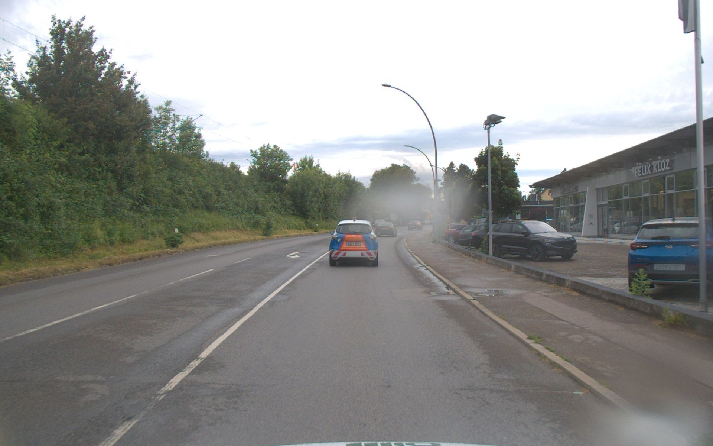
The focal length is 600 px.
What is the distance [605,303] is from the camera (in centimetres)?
1012

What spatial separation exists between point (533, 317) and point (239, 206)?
4182cm

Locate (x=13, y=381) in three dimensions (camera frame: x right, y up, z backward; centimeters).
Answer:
(-328, -145, -564)

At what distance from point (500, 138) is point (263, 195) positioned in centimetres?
3363

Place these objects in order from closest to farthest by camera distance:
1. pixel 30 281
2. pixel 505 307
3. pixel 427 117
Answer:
pixel 505 307 → pixel 30 281 → pixel 427 117

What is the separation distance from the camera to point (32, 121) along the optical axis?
2085cm

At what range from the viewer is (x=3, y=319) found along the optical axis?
930cm

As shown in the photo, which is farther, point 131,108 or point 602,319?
point 131,108

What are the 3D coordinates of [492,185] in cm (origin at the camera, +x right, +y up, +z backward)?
(609, 150, -2803)

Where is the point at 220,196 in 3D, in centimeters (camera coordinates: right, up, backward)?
(-1058, 166, -4477)

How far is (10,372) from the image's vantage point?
19.2 feet

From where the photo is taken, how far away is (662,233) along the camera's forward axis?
12.5 m

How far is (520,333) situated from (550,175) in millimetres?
48953

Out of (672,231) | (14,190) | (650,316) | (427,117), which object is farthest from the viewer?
(427,117)

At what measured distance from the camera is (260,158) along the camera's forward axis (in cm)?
6538

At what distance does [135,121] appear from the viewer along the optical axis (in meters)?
29.7

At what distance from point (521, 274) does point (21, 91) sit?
23.9 m

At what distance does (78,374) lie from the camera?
5847 mm

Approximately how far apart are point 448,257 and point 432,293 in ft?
35.9

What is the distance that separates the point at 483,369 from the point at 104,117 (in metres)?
26.0

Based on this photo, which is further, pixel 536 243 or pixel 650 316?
pixel 536 243

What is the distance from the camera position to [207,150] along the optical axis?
150 ft

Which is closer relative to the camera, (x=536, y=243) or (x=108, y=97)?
(x=536, y=243)
